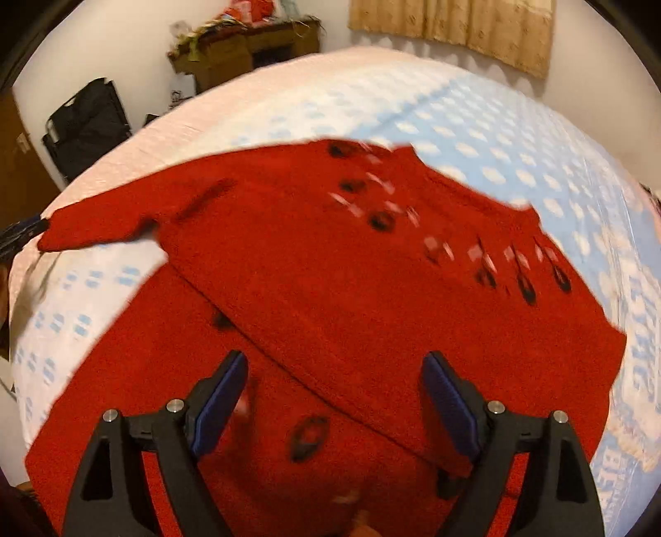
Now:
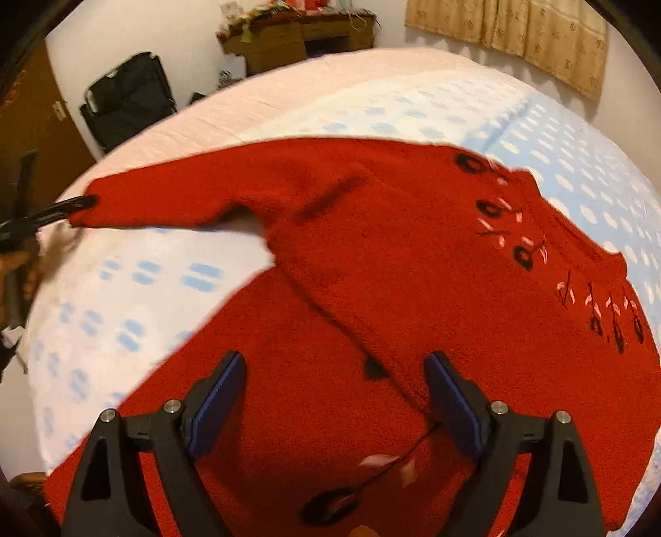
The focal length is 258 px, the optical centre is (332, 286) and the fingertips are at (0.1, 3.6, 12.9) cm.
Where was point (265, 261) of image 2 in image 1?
[165, 258]
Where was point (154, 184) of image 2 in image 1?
[101, 209]
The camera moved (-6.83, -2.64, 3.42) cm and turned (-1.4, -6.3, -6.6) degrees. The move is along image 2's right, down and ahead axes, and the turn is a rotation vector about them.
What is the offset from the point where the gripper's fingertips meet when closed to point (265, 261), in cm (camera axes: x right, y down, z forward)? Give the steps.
In image 1: (165, 258)
Lens distortion: too large to triangulate
Depth by eye ≈ 15.5 cm
Right of the camera ≈ -4.2 cm
Down from the camera ≈ -1.5 cm
Offset = (right, down, depth) - fingertips = (-4.2, -1.5, 15.5) - (0.1, 3.6, 12.9) = (-4.3, -5.1, 2.6) cm
Would the fingertips close on that exact spot? no
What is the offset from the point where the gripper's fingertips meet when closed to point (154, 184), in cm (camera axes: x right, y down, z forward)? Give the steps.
In image 1: (101, 209)
Lens distortion: too large to triangulate
Depth by eye ≈ 21.0 cm
Right of the camera ≈ -19.0 cm
Down from the camera ≈ -10.9 cm
Offset = (right, down, depth) - fingertips = (-19.0, -10.9, 21.0) - (0.1, 3.6, 12.9) = (-19.1, -14.5, 8.1) cm
Would the fingertips close on that exact spot? no
